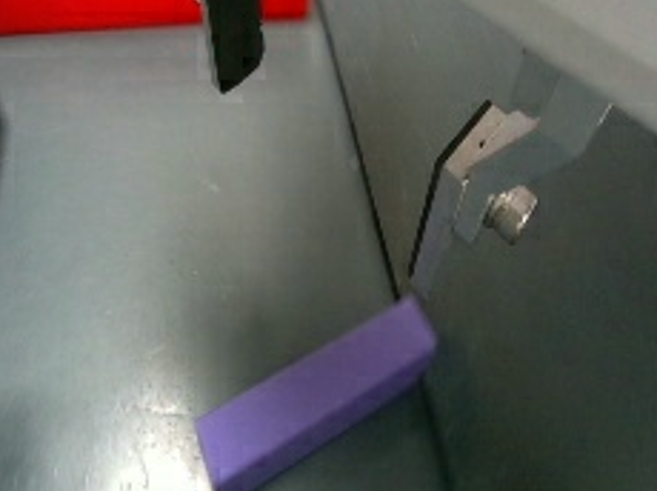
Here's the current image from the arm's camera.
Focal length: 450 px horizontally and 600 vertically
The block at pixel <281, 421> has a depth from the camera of 16.9 centimetres.
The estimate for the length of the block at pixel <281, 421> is 10.0 centimetres.
